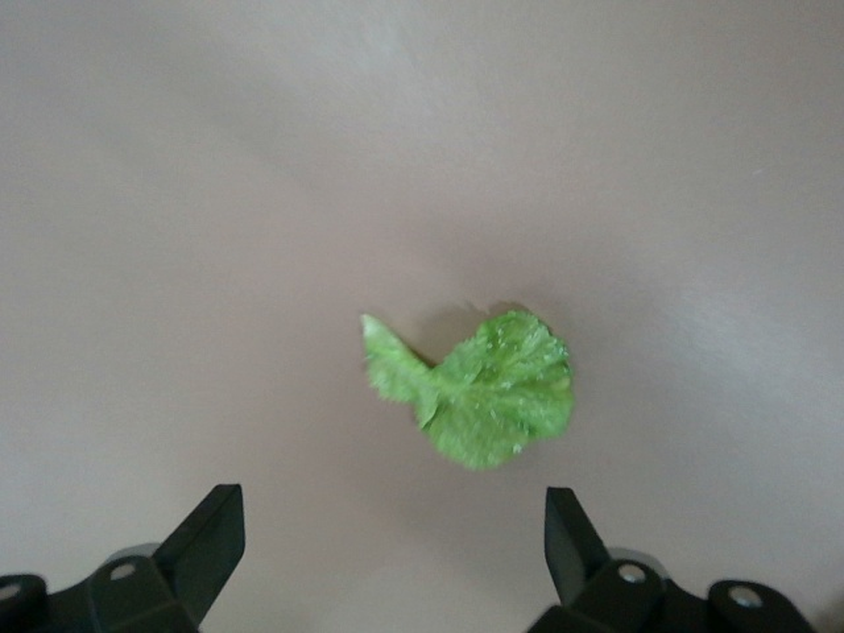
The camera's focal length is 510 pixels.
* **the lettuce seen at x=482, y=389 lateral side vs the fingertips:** right
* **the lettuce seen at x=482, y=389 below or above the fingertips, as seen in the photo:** above
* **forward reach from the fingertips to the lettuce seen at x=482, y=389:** 0.213 metres
